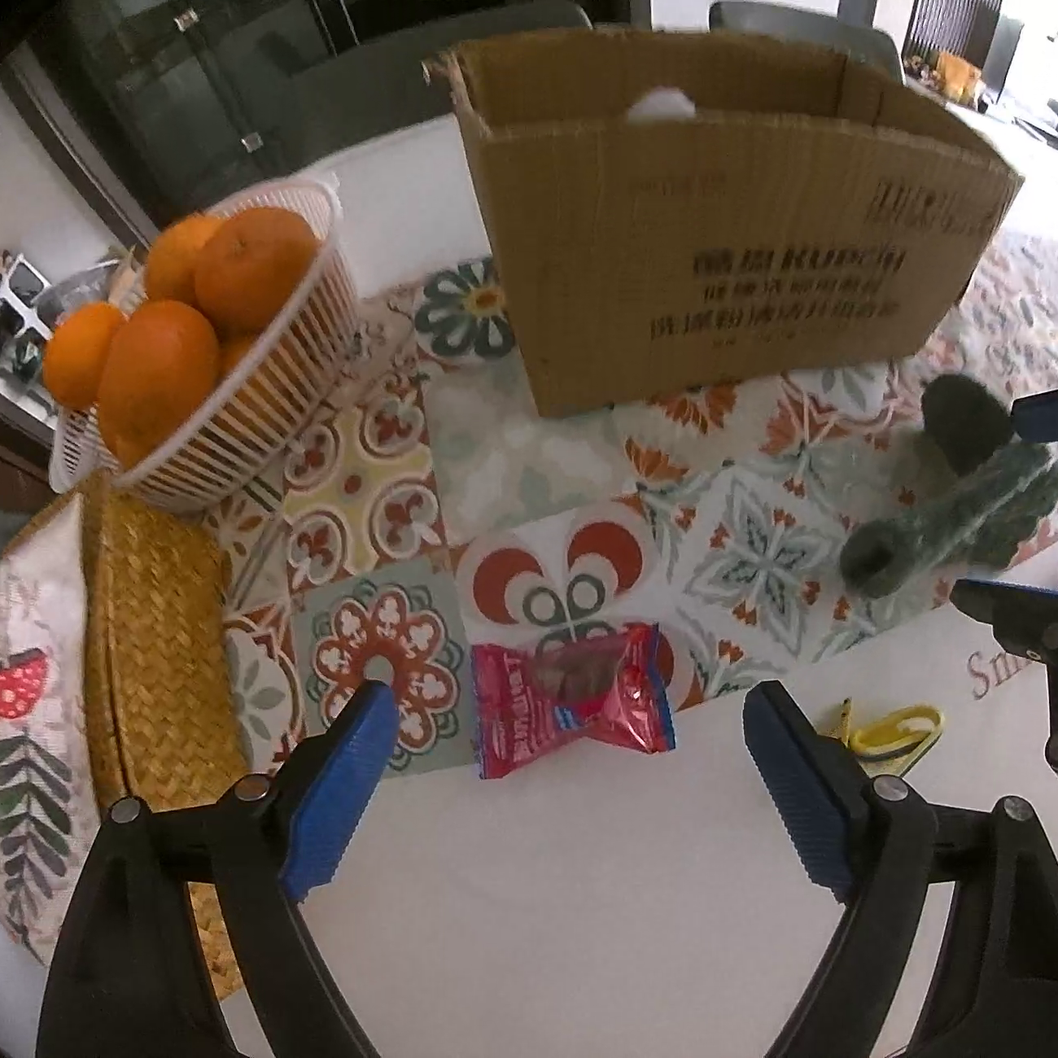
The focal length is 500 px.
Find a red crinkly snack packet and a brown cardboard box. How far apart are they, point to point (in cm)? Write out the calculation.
Red crinkly snack packet: at (601, 688), depth ~ 18.5 cm
Brown cardboard box: at (813, 222), depth ~ 13.6 cm
Gap in the image plane ~ 18.8 cm
Depth gap = 18.5 - 13.6 = 4.9 cm
Distance = sqrt(gap in the image plane**2 + depth gap**2) = sqrt(18.8**2 + 4.9**2) = 19.4 cm
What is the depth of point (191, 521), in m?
0.251
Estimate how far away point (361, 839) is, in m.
0.196
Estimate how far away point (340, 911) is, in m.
0.185
